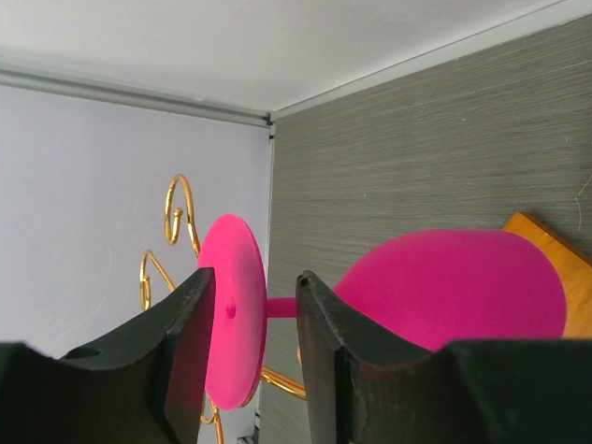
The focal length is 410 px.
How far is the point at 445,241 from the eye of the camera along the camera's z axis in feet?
0.69

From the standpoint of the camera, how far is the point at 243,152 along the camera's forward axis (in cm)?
87.8

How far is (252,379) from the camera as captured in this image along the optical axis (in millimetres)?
133

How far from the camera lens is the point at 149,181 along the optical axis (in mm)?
769

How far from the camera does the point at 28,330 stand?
26.29 inches

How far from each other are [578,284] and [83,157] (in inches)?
28.75

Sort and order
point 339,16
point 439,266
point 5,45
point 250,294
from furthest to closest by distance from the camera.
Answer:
point 5,45
point 339,16
point 439,266
point 250,294

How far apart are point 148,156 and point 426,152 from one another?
51.7 centimetres

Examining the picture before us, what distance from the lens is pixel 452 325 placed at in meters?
0.18

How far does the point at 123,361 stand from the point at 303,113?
71.2cm

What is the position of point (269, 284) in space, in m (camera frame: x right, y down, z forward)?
(-0.054, 0.127, 0.816)

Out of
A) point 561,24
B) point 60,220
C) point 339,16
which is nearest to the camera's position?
point 561,24

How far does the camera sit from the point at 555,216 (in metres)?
0.39

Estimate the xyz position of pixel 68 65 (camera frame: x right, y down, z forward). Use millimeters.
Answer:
(-360, -248, 611)

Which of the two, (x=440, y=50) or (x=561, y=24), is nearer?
(x=561, y=24)

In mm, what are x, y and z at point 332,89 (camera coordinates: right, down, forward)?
(59, -221, 684)

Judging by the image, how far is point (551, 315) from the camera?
19.8 cm

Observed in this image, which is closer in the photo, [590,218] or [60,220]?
[590,218]

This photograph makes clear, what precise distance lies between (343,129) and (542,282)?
18.64 inches

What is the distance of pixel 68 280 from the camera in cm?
69.9

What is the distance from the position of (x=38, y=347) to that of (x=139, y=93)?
1.629 feet

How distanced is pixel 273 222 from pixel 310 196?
13.5 centimetres

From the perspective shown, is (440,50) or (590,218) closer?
(590,218)
